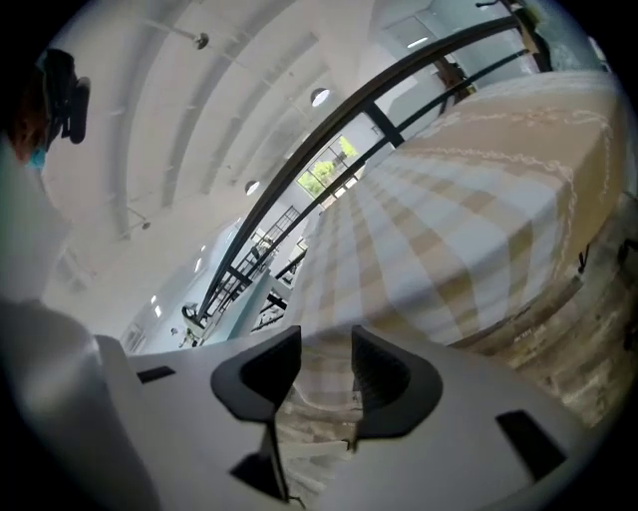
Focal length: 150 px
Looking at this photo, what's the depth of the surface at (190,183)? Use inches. The depth is 117.5 in.
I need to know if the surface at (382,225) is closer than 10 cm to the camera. no
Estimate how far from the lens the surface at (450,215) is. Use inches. Maybe 5.3 in.
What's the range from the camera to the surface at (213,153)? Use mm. Roughly 2953 mm from the viewpoint.
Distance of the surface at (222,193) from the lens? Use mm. The depth is 4184 mm.
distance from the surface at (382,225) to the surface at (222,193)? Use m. Roughly 5.530 m.
